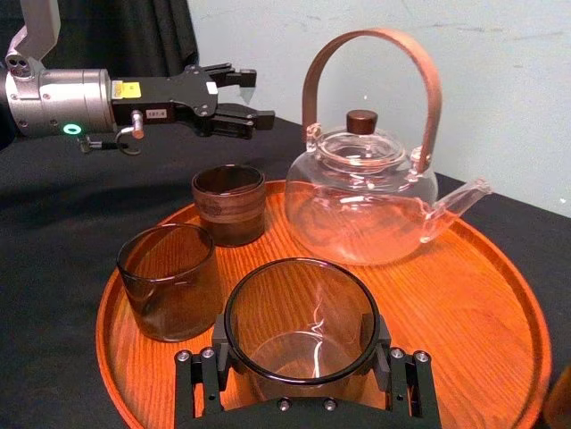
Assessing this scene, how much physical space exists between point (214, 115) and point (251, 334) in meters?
0.220

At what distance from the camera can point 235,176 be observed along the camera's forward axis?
0.364 meters

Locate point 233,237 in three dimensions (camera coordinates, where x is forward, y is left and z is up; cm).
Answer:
(33.6, 5.2, -1.7)

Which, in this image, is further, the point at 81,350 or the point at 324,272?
the point at 81,350

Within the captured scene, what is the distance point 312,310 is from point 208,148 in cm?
44.7

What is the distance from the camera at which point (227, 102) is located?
884 mm

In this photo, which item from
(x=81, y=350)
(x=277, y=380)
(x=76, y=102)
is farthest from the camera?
(x=76, y=102)

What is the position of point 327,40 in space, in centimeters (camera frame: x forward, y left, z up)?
(57.2, -6.6, 29.3)

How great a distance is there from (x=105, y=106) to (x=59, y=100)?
1.38 inches

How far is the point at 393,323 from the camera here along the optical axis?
0.257m

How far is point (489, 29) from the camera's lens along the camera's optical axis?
39.1cm

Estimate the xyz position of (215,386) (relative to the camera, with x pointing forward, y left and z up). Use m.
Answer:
(0.143, 0.030, -0.068)

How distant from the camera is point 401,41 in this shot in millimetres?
250

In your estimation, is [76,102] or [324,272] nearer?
[324,272]

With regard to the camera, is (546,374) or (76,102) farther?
(76,102)

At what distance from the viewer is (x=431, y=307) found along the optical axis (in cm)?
27.0

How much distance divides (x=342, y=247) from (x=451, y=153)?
0.274 meters

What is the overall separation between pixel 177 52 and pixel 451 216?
86.8 centimetres

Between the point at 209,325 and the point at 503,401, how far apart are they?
193mm

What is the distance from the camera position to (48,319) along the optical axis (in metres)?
0.272

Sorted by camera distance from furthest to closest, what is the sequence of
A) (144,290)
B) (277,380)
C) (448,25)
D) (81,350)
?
(448,25), (81,350), (144,290), (277,380)

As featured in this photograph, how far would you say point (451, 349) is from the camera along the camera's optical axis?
0.237m

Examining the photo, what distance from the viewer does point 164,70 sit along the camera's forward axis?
3.015 ft
